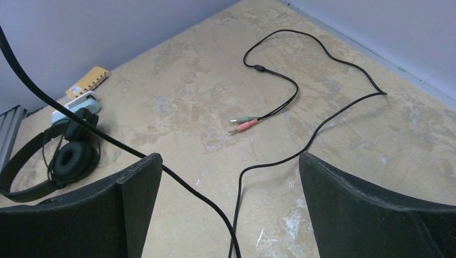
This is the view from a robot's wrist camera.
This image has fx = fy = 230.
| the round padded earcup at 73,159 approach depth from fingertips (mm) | 122 |
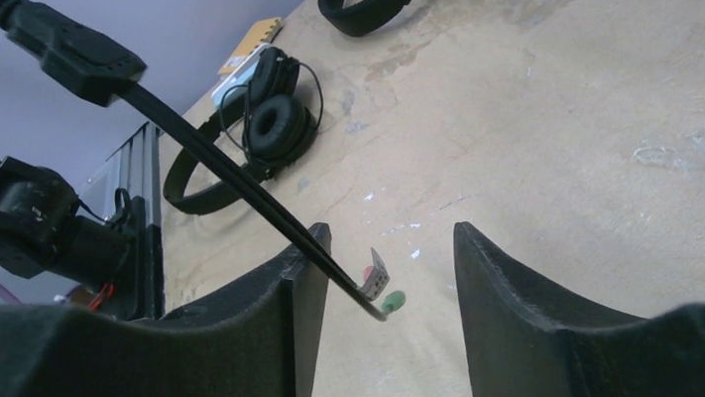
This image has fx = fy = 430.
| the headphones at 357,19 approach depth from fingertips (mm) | 331 |
